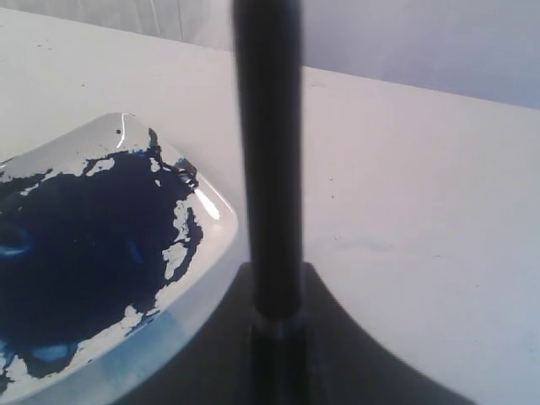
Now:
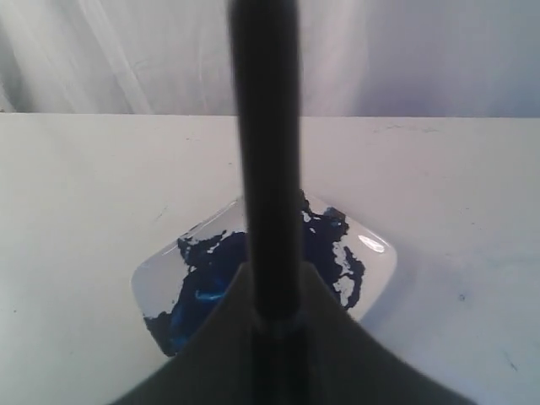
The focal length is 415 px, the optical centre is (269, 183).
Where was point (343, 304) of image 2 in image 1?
[167, 277]
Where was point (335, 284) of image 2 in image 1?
[164, 252]
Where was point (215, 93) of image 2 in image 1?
out of view
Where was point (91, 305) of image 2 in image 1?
out of view
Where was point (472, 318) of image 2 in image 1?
hidden
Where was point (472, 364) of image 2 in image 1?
hidden
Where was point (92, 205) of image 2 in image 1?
out of view
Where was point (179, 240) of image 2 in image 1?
out of view
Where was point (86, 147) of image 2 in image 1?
out of view
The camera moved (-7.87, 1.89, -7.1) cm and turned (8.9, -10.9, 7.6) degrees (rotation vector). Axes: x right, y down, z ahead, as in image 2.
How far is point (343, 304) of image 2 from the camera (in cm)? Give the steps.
Match in image 1: (167, 277)
Lens distortion: small
Without the rotation = (167, 277) rotated by (-8.9, 10.9, -7.6) degrees = (263, 352)
Parallax in x = 263 - 343 = -80 px
Pixels from centre = 263 - 269 = -6 px
Depth = (focal length * move right - pixels from centre * move ahead) / parallax = (415 * (-7.87) - (-6) * (-7.1)) / (-80) = (-3266.05 - 42.6) / (-80) = -3308.65 / (-80) = 41.4 cm
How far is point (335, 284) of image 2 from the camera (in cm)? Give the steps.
Match in image 1: (164, 252)
Lens distortion: small
Without the rotation = (164, 252) rotated by (-8.9, 10.9, -7.6) degrees = (257, 326)
Parallax in x = 257 - 335 = -78 px
Pixels from centre = 257 - 269 = -12 px
Depth = (focal length * move right - pixels from centre * move ahead) / parallax = (415 * (-7.87) - (-12) * (-7.1)) / (-78) = (-3266.05 - 85.2) / (-78) = -3351.25 / (-78) = 43.0 cm
